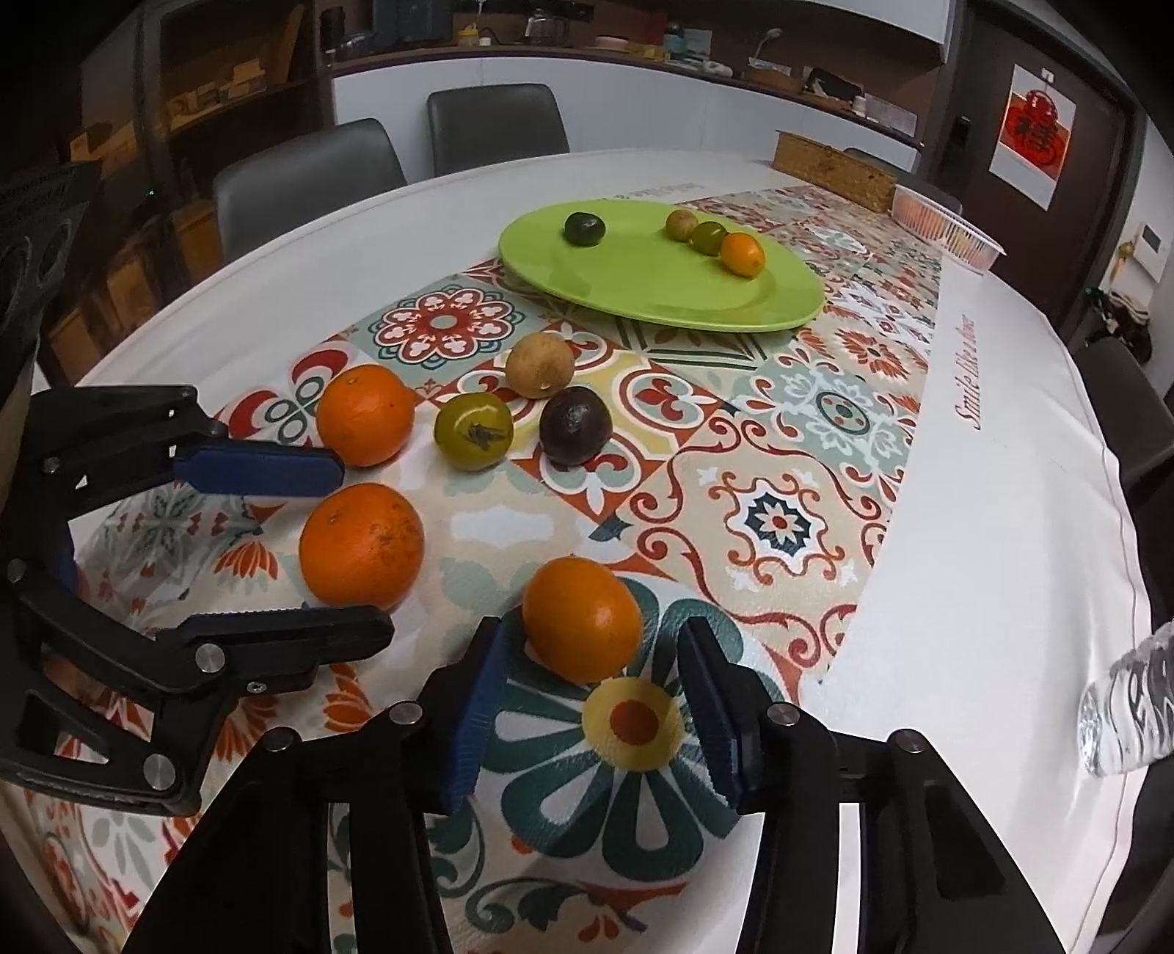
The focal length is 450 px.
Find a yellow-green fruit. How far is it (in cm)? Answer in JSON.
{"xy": [475, 425], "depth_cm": 14.9}
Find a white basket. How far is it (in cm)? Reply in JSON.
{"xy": [915, 213], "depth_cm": 55.8}
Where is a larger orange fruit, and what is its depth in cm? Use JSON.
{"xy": [365, 412], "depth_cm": 14.4}
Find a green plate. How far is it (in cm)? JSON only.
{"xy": [637, 273], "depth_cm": 26.5}
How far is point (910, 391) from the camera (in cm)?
22.9
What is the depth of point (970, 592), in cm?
14.7
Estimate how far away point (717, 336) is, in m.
0.23
